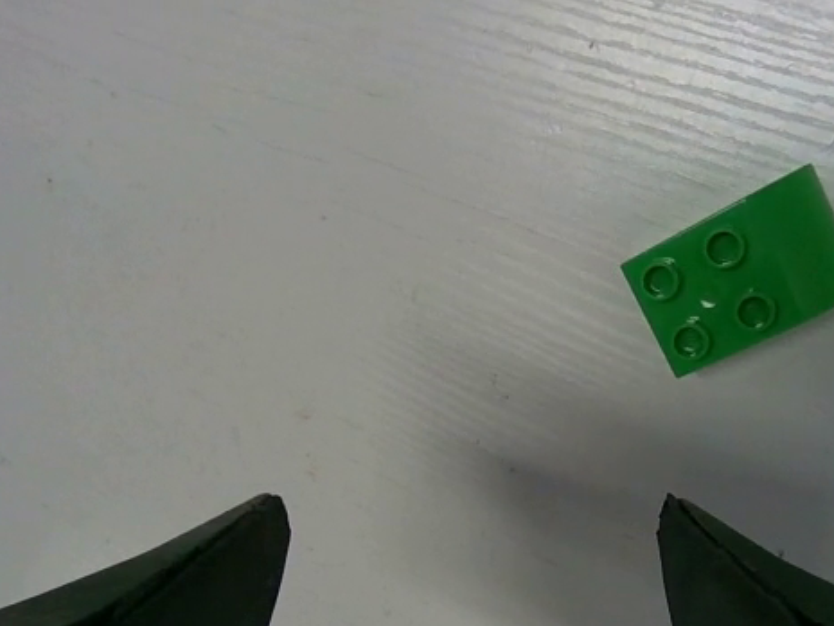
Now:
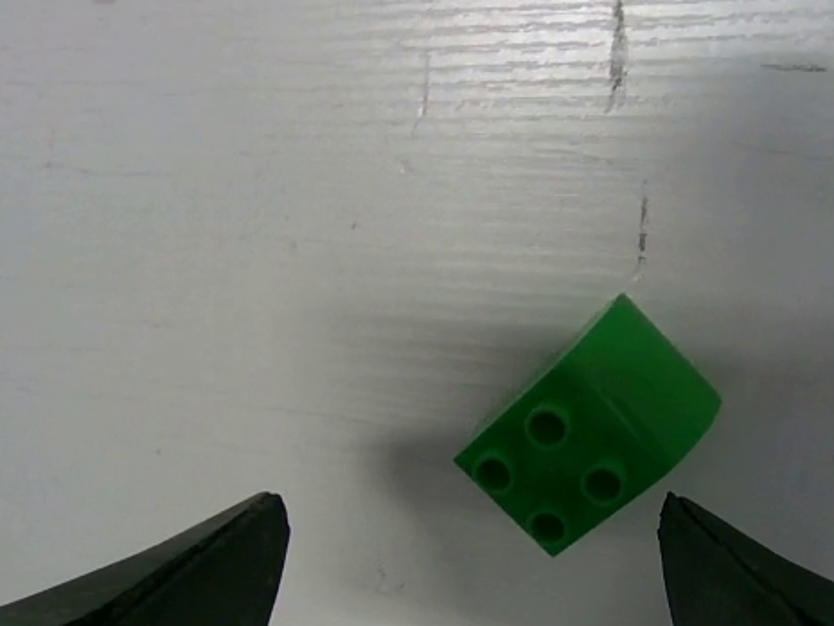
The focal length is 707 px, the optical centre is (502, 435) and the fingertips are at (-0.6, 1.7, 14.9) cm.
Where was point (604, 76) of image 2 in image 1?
out of view
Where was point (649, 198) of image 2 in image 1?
out of view
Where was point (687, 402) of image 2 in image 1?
[833, 272]
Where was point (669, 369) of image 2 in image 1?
[830, 236]
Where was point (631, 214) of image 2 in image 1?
out of view
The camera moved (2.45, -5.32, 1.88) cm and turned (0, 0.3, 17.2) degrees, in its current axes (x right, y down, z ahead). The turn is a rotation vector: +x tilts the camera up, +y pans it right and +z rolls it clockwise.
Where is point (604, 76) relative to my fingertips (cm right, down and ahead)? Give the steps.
Match in image 1: out of view, so can't triangulate
Depth by eye: about 13.2 cm
Right of the camera = (x - centre x) * depth / focal length = (604 - 502) * 13.2 / 707 = 1.9 cm
Down from the camera = (y - centre y) * depth / focal length = (76 - 435) * 13.2 / 707 = -6.7 cm
Offset = (right, down, depth) - fingertips = (1.9, -6.7, 13.2) - (-0.6, 1.7, 14.9) = (2.5, -8.4, -1.7) cm
Is that point where the fingertips would close? no
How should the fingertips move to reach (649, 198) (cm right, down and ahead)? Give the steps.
Match in image 1: out of view, so can't triangulate
Depth by eye: about 13.9 cm
Right of the camera = (x - centre x) * depth / focal length = (649 - 502) * 13.9 / 707 = 2.9 cm
Down from the camera = (y - centre y) * depth / focal length = (198 - 435) * 13.9 / 707 = -4.7 cm
Offset = (right, down, depth) - fingertips = (2.9, -4.7, 13.9) - (-0.6, 1.7, 14.9) = (3.5, -6.4, -1.0) cm
Is that point where the fingertips would close? no
